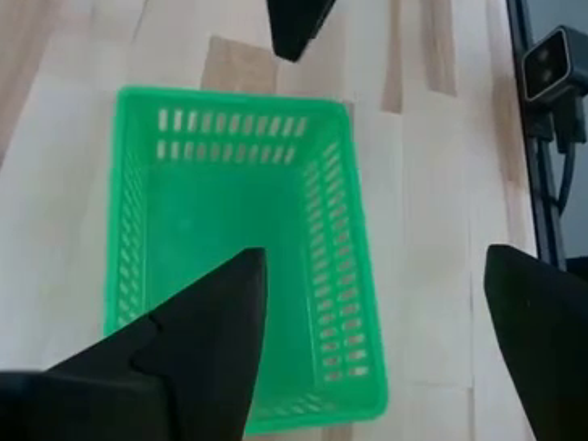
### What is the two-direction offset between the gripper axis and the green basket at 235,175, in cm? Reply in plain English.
To center the green basket at 235,175 on the tool axis, the gripper moves 7 centimeters left and 5 centimeters down.

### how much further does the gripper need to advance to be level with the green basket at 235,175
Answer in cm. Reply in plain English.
The along-axis distance from the fingertips to the green basket at 235,175 works out to 19 centimeters.

